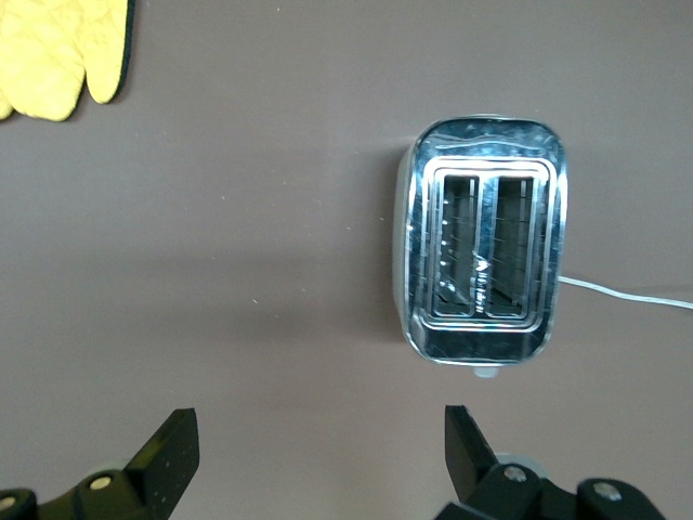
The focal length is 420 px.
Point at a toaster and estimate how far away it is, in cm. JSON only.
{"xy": [484, 254], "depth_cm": 40.8}
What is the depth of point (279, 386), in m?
0.630
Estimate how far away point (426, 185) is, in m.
0.401
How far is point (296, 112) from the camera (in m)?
0.572
